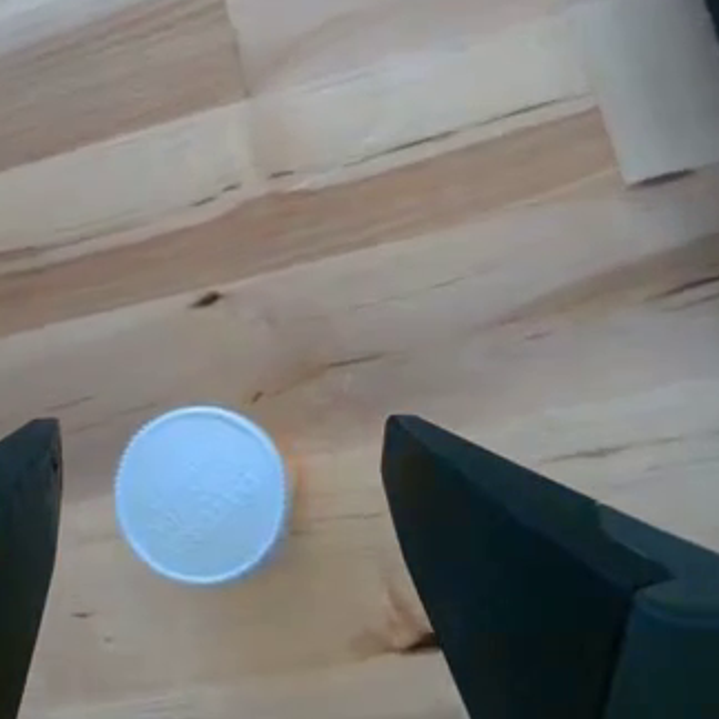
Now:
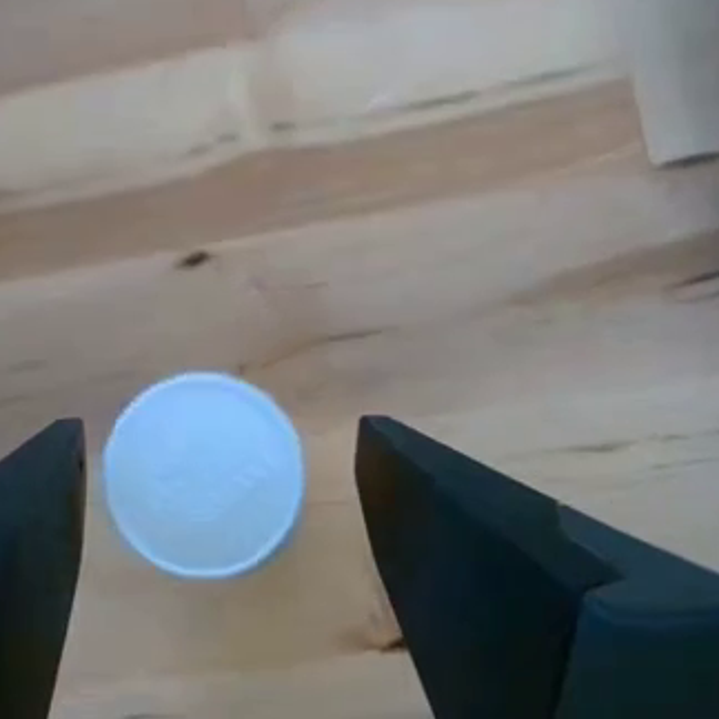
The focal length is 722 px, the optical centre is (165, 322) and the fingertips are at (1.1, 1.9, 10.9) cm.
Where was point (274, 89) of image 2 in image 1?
[271, 140]
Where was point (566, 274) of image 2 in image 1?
[554, 291]
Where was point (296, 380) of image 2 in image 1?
[306, 405]
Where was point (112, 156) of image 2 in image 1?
[127, 210]
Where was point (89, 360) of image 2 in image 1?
[116, 397]
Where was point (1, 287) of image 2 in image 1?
[34, 334]
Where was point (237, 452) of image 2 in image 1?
[228, 473]
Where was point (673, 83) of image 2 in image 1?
[641, 109]
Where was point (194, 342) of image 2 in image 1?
[209, 376]
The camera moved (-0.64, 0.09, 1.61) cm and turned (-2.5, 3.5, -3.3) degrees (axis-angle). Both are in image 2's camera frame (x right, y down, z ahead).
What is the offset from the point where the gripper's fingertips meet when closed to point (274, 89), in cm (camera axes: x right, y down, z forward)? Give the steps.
Same point in image 1: (271, 140)
Lens distortion: small
With the camera's turn undone = (271, 140) rotated by (2.5, -3.5, 3.3) degrees = (239, 113)
Parallax in x = 239 - 274 = -35 px
Pixels from centre = 239 - 165 = 74 px
Depth = (focal length * move right - pixels from centre * move ahead) / parallax = (722 * (-0.64) - 74 * 1.61) / (-35) = (-462.08 - 119.14) / (-35) = -581.22 / (-35) = 16.6 cm
Right of the camera = (x - centre x) * depth / focal length = (274 - 165) * 16.6 / 722 = 2.5 cm
Down from the camera = (y - centre y) * depth / focal length = (89 - 322) * 16.6 / 722 = -5.4 cm
From the fingertips = (right, down, depth) - fingertips = (2.5, -5.4, 16.6) - (1.1, 1.9, 10.9) = (1.4, -7.3, 5.7) cm
Is that point where the fingertips would close? no
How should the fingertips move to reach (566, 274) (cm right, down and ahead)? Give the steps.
Same point in image 1: (554, 291)
Lens distortion: small
With the camera's turn undone = (554, 291) rotated by (2.5, -3.5, 3.3) degrees = (502, 281)
Parallax in x = 502 - 566 = -64 px
Pixels from centre = 502 - 165 = 337 px
Depth = (focal length * move right - pixels from centre * move ahead) / parallax = (722 * (-0.64) - 337 * 1.61) / (-64) = (-462.08 - 542.57) / (-64) = -1004.65 / (-64) = 15.7 cm
Right of the camera ~ 8.9 cm
Down from the camera ~ -1.1 cm
From the fingertips = (right, down, depth) - fingertips = (8.9, -1.1, 15.7) - (1.1, 1.9, 10.9) = (7.8, -3.0, 4.8) cm
Is that point where the fingertips would close? no
